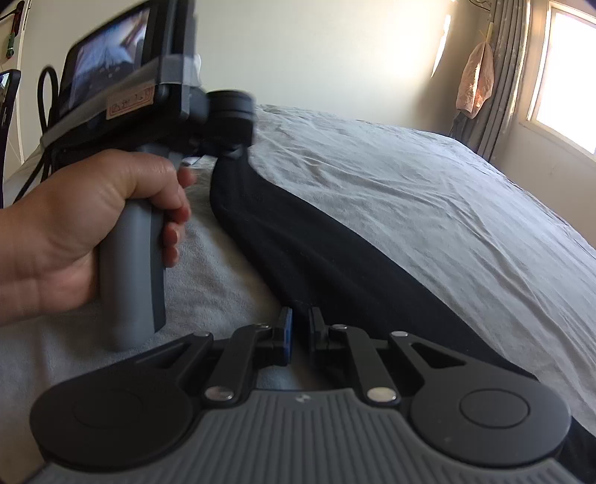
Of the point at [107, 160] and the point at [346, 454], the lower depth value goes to the point at [346, 454].
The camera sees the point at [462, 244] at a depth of 31.9 centimeters.
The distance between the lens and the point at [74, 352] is 10.5 centimeters.
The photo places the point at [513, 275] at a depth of 27.6 centimeters.
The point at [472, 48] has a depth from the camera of 164.5 centimeters.
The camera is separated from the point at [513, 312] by 22.2 centimeters.
